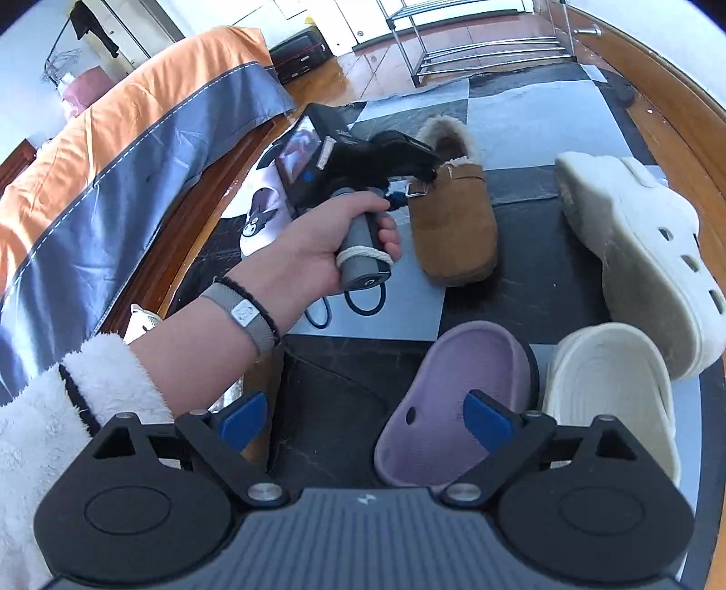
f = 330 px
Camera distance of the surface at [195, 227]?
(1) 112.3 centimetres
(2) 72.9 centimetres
(2)
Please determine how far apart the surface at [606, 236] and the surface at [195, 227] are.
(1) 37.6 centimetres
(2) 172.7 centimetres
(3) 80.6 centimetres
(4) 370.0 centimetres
(3)
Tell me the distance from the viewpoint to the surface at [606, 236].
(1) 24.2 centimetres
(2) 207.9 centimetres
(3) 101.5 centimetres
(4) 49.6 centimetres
(1)
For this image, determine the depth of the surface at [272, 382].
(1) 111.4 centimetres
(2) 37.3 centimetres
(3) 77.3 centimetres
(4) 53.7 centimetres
(2)
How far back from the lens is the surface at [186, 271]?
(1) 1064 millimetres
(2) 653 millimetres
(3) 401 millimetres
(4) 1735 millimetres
(2)
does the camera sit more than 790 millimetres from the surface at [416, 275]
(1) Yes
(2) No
(2)
